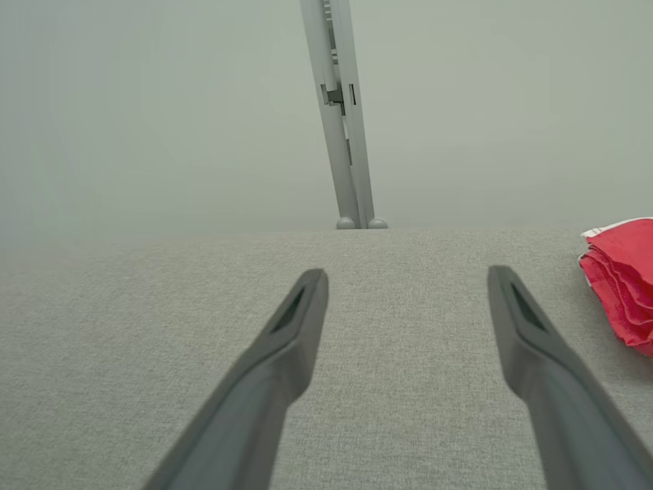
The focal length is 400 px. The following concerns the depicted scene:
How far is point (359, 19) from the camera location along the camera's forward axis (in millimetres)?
649

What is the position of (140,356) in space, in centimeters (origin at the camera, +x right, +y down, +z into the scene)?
(-15.0, 9.2, 35.6)

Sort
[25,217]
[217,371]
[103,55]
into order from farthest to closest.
[25,217] > [103,55] > [217,371]

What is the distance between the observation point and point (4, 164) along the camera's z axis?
100.5cm

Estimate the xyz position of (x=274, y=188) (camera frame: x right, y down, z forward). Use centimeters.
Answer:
(-10.2, -11.5, 85.8)

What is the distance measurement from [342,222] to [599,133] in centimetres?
50.8

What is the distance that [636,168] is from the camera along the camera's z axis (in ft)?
2.04

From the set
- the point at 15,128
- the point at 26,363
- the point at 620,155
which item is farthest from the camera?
the point at 15,128

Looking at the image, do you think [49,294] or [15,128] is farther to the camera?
[15,128]

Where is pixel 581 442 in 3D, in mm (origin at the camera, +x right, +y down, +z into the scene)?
(41, 32, 58)

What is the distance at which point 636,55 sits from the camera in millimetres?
547

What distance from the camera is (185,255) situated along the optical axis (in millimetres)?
515

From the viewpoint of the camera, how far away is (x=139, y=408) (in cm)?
30.8

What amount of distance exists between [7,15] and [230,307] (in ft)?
2.69

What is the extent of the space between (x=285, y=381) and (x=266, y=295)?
31.9 cm

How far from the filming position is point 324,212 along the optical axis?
856 millimetres

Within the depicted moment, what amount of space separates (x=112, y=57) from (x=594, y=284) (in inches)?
34.86

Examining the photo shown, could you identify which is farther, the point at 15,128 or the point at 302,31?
the point at 15,128

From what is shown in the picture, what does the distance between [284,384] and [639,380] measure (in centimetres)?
27.0

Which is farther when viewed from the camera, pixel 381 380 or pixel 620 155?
pixel 620 155

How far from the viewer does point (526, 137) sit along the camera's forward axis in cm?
65.4

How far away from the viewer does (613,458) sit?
0.176 feet

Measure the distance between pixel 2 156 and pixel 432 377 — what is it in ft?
3.63
